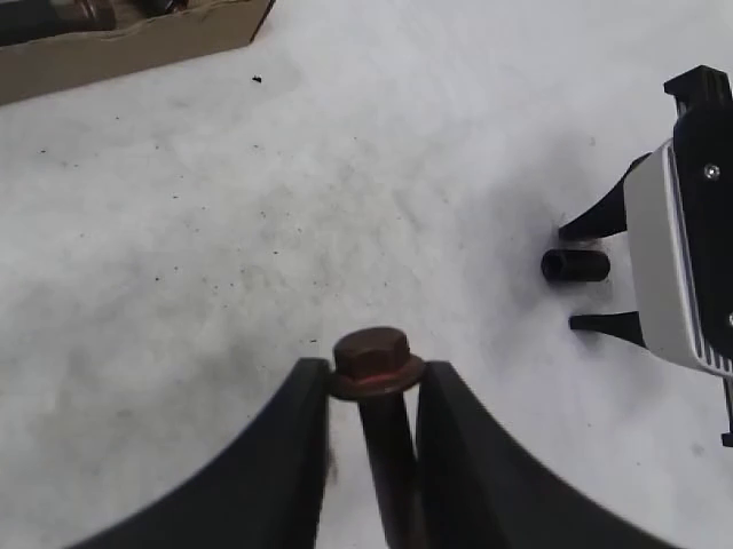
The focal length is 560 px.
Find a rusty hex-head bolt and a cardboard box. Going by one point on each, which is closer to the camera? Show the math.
Rusty hex-head bolt: at (375, 363), depth ≈ 10.8 cm
Cardboard box: at (37, 68), depth ≈ 19.2 cm
Comparison: 10.8 < 19.2
Closer to the camera: rusty hex-head bolt
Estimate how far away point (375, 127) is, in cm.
28.5
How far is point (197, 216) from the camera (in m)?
0.23
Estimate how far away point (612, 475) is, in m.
0.28
